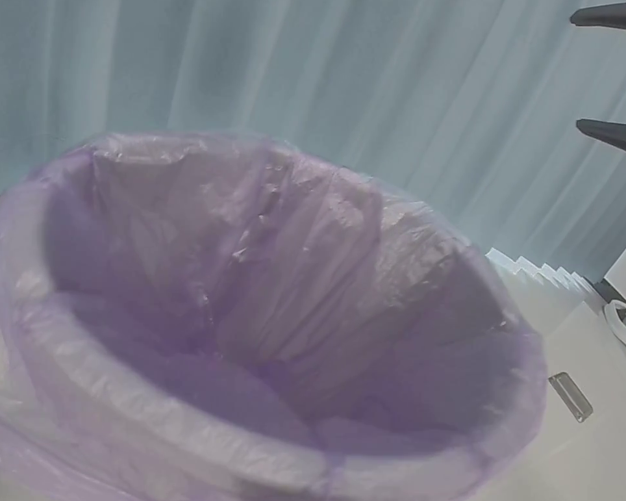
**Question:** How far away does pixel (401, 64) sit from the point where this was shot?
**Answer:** Approx. 59.4 cm

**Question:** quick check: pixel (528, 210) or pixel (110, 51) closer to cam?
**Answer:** Pixel (110, 51)

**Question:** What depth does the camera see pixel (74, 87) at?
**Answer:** Approx. 38.4 cm

